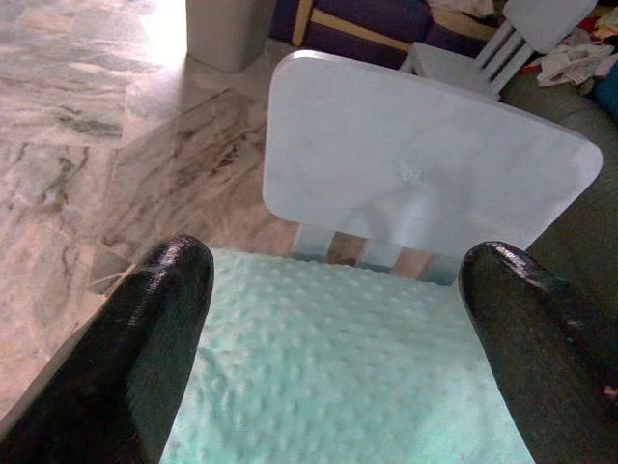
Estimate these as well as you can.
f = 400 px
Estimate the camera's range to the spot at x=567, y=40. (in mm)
1202 mm

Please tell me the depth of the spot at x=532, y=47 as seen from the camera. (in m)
1.231 m

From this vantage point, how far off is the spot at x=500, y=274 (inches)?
3.4 in

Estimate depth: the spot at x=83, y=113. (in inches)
44.8 in

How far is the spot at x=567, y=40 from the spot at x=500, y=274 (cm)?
146.8 cm

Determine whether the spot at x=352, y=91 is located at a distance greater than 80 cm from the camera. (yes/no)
no

